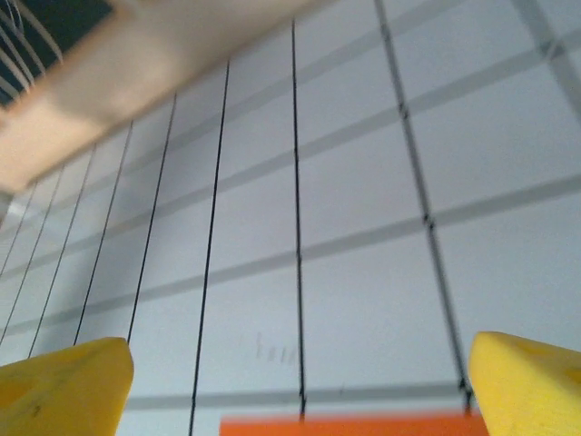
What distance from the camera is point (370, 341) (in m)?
0.225

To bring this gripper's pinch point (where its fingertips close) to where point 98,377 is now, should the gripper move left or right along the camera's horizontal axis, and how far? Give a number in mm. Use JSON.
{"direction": "left", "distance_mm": 45}

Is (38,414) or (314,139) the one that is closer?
(38,414)

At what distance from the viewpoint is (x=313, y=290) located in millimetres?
262

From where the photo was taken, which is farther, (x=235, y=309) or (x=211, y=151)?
(x=211, y=151)

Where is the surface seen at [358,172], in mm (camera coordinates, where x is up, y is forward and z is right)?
(39, 284, 54)

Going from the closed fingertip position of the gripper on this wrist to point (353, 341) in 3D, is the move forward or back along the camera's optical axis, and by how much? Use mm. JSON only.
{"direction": "forward", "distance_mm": 138}

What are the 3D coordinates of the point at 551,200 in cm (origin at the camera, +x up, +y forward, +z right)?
(1.2, 20.2, 14.8)

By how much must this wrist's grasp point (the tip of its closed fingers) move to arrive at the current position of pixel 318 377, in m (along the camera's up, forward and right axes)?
(-0.067, 0.141, 0.016)

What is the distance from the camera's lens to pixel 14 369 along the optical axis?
0.074 m

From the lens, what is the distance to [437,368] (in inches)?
7.81

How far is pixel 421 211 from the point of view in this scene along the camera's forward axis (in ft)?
0.793

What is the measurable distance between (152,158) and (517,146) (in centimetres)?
41.7

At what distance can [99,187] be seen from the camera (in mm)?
536

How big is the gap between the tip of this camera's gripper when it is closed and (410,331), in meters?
0.143

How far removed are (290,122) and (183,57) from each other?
0.245 meters

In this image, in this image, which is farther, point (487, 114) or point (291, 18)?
point (291, 18)

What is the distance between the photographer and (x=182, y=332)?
317 mm

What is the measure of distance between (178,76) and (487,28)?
1.343 feet

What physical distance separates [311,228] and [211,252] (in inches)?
4.25

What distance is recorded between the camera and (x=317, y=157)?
0.315 meters

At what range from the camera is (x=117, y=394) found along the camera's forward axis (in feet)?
0.288

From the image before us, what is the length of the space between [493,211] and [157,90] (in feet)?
1.652

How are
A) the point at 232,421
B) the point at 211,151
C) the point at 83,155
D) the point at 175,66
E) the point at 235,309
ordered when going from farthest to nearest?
the point at 83,155 > the point at 175,66 > the point at 211,151 > the point at 235,309 > the point at 232,421

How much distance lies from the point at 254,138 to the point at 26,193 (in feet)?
1.967

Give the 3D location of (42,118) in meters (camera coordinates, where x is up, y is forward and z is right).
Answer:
(0.175, 0.600, -0.419)

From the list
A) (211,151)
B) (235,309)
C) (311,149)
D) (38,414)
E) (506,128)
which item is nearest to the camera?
(38,414)
